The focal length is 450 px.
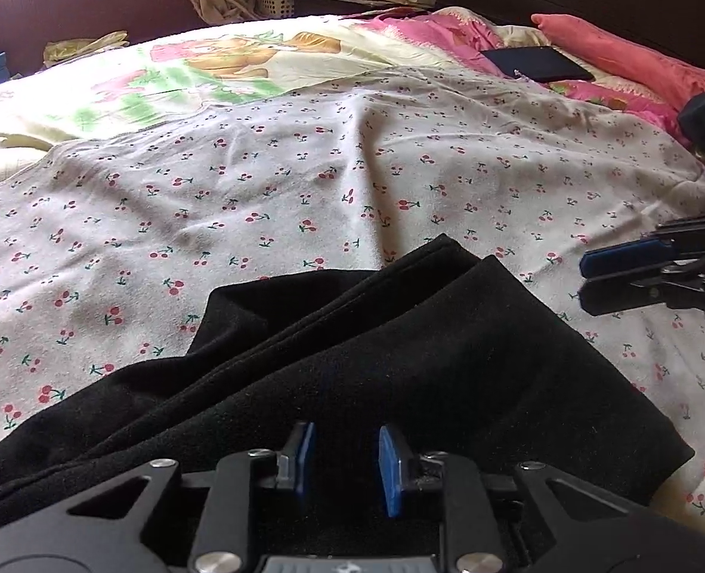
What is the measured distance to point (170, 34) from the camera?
1570 mm

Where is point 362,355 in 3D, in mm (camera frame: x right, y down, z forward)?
(5, 31, 199)

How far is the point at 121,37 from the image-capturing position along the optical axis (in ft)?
4.42

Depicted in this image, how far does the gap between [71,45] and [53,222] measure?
159.3 cm

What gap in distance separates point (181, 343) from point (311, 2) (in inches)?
68.37

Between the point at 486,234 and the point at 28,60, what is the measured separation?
1897mm

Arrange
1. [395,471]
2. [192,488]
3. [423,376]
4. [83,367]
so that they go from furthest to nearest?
[83,367], [423,376], [395,471], [192,488]

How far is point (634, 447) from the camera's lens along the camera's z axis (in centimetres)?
17.0

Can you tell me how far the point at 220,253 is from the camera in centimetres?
30.2

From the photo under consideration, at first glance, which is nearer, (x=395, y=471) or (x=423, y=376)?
(x=395, y=471)

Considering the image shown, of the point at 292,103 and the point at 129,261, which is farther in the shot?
the point at 292,103

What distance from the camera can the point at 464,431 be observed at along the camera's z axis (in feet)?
0.59

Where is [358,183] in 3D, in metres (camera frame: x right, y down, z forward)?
(0.005, -0.082, 0.346)

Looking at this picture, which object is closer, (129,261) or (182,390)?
(182,390)

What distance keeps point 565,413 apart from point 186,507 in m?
0.17

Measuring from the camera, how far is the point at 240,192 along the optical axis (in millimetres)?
355

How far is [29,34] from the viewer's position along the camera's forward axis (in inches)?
48.05

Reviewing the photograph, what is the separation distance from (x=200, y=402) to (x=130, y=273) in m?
0.14

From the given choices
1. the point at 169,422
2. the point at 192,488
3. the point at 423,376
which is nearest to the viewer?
the point at 192,488

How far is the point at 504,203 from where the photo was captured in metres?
0.38

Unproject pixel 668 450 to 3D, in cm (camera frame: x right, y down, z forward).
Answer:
(15.5, 7.6, 16.5)

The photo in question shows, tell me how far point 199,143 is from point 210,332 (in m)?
0.25

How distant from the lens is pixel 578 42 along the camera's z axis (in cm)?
76.1
